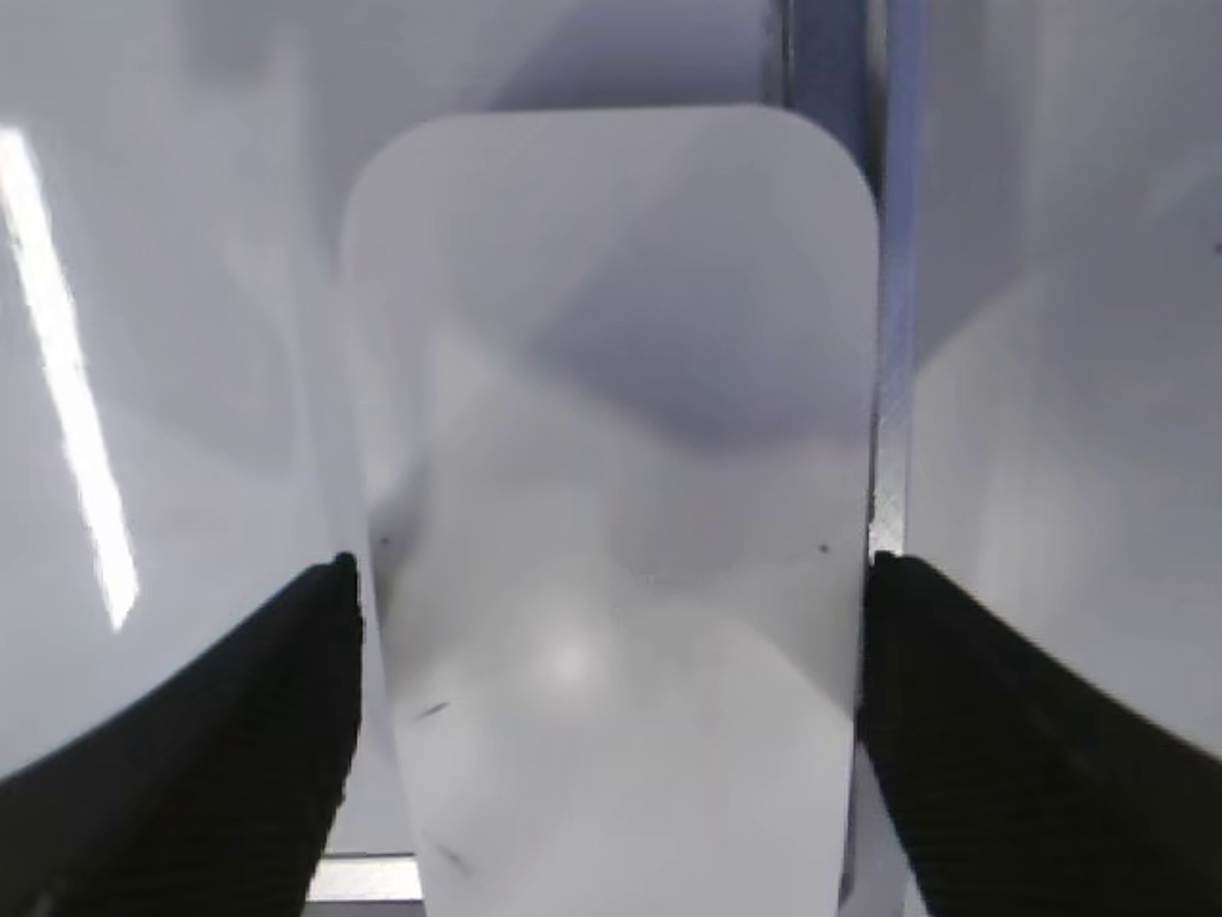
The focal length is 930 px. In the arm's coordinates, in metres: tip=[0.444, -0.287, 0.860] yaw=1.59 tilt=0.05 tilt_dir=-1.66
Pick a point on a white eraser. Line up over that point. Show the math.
White eraser: pixel (611, 497)
Spot straight below the gripper: (606, 620)
Offset right in the image ≈ 0.000 m
Offset up in the image ≈ 0.018 m
Image right, in the arm's axes = (cos(yaw), sin(yaw)) = (cos(1.59), sin(1.59)) = (-0.019, 1.000)
Image up, in the arm's axes = (-sin(yaw), cos(yaw)) = (-1.000, -0.019)
Move = offset right × image right + offset up × image up = 0.000 × (-0.019, 1.000) + 0.018 × (-1.000, -0.019) = (-0.018, 0.000) m
Goal = tip + move = (0.444, -0.287) + (-0.018, 0.000) = (0.426, -0.287) m
Distance to move = √((-0.018)² + 0.000²) = 0.018 m
Lined up before the move (within 0.02 m)? 0.018 < 0.02, so yes
